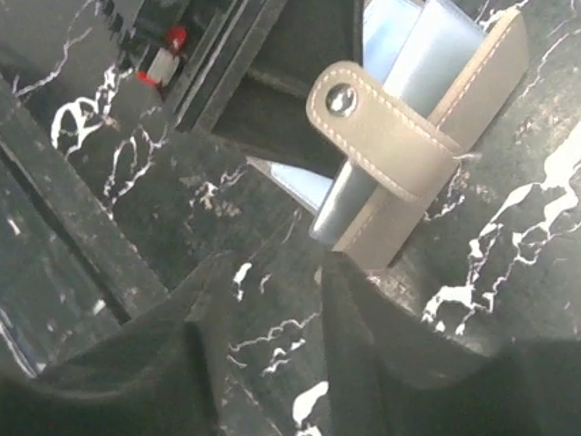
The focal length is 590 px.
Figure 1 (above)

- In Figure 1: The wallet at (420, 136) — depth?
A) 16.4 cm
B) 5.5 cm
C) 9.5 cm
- A
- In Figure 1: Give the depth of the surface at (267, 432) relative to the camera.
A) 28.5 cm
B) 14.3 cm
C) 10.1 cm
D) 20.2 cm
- A
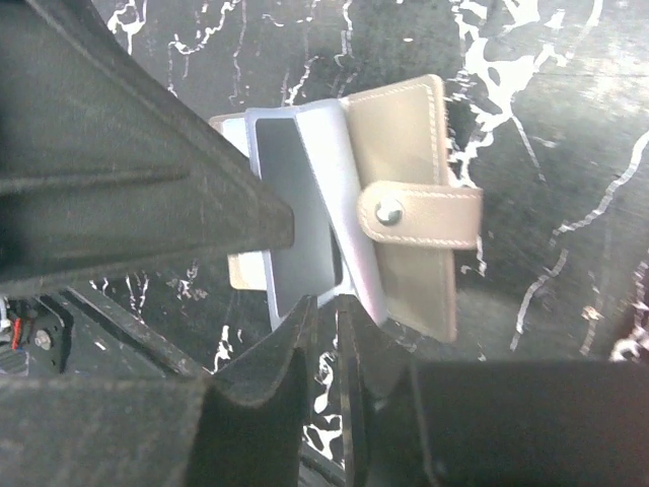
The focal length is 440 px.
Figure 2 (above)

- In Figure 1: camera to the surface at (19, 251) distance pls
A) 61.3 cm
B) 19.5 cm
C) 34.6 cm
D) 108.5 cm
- C
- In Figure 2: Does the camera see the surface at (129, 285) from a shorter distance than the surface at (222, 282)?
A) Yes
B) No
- B
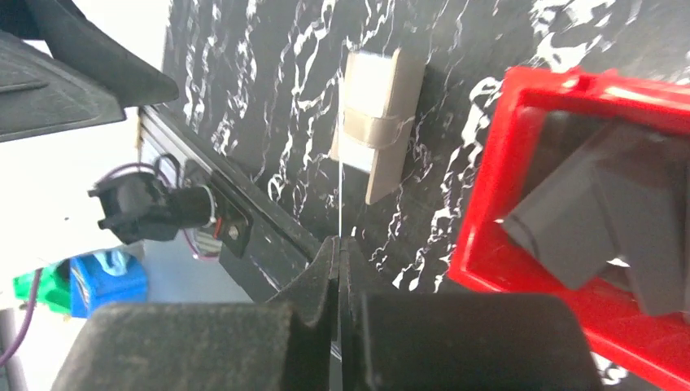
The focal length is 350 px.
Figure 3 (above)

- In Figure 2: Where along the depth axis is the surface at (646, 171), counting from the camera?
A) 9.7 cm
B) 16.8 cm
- B
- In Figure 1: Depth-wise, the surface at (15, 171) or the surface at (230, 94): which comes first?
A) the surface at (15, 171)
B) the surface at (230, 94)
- B
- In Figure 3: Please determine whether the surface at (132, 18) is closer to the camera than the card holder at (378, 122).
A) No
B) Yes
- A
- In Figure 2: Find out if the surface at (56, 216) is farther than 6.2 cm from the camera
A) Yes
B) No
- A
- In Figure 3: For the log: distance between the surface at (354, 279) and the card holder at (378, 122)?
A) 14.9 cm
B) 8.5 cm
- A
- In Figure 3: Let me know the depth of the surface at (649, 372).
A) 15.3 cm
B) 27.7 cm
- A
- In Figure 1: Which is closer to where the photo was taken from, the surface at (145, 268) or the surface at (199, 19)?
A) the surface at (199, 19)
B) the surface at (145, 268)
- A
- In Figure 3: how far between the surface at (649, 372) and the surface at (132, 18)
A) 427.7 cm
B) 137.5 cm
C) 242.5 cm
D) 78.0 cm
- D
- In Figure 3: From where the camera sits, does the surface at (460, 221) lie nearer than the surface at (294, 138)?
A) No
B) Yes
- B
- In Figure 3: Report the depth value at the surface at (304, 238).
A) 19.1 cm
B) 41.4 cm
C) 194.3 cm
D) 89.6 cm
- B
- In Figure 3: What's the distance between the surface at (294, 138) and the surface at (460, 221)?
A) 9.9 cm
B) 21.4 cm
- B
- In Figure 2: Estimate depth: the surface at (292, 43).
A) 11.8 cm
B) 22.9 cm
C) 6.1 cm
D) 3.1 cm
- B
